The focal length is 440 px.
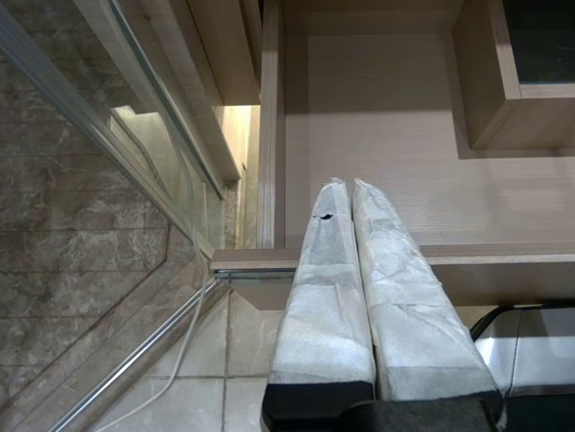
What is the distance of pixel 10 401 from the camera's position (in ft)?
2.204

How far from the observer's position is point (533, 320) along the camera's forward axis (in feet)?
1.532

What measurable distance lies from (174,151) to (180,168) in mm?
29

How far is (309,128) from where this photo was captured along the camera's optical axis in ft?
1.830

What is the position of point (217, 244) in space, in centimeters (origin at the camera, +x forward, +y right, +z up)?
(68.0, -11.3, -4.6)

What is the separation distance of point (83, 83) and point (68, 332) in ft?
1.733

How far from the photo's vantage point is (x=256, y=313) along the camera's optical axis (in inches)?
28.24

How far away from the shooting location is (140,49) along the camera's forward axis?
1.326 feet

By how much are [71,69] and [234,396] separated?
54.1 centimetres

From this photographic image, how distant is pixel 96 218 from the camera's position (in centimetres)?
77.8

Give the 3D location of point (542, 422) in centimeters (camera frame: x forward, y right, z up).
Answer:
(43.8, 27.2, -22.2)

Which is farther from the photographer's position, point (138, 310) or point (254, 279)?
point (138, 310)

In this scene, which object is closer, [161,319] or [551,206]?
[551,206]

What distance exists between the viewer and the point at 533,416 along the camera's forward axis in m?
0.440

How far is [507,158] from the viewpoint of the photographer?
0.525m

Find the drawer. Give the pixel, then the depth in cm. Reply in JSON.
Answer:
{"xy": [550, 251], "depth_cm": 28.7}

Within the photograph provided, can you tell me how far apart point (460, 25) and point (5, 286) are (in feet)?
2.691

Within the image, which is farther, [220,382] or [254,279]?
[220,382]
